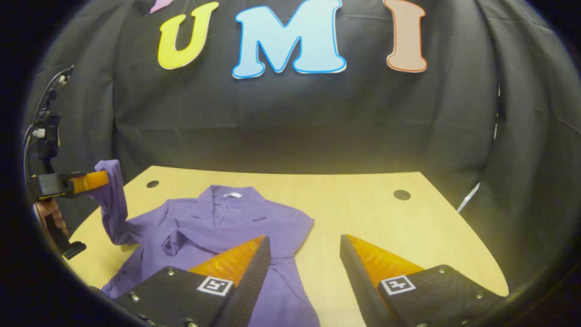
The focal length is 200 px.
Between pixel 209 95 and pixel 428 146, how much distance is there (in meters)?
0.770

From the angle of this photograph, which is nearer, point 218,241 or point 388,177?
point 218,241

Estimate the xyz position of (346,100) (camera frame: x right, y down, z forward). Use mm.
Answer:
(158, -203, 499)

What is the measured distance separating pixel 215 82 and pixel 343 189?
55.8 centimetres

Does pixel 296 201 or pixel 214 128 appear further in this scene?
pixel 214 128

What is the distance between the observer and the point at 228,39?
48.3 cm

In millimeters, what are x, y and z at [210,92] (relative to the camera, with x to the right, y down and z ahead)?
(-278, -265, 568)

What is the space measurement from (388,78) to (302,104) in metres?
0.270

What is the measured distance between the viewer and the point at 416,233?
12.95 inches

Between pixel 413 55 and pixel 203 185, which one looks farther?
pixel 203 185

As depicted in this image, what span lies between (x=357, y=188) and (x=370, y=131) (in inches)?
7.78

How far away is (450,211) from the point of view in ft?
1.169

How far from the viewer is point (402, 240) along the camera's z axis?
32.2 cm

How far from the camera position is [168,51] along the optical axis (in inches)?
20.10

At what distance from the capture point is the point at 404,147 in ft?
1.788

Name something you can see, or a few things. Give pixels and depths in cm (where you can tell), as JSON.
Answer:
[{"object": "pale wooden bench", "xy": [403, 223], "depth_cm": 36.4}, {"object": "sleeve", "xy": [111, 199]}]

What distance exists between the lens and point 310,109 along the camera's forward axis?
0.532 m

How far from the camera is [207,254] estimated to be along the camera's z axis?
32.2 centimetres
